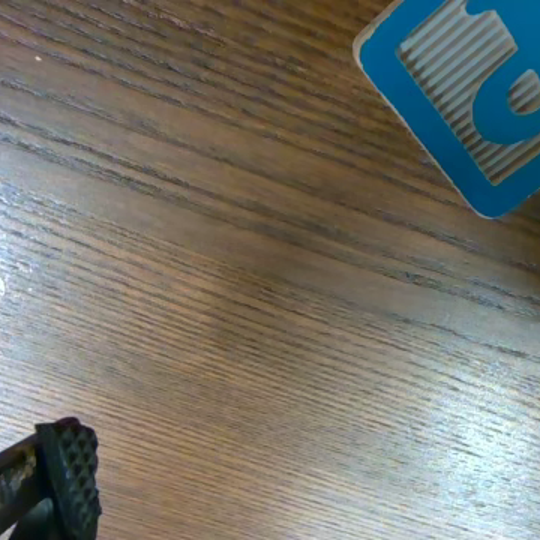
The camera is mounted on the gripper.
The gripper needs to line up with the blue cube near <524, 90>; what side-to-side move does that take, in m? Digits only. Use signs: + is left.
-0.024
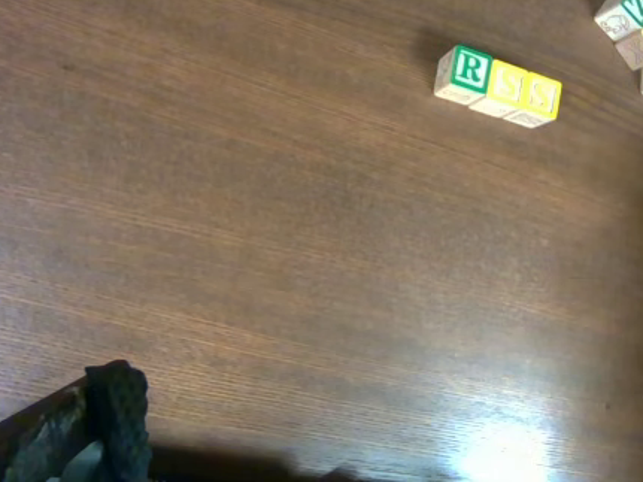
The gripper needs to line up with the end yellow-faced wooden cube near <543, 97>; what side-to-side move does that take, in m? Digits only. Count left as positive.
-0.121
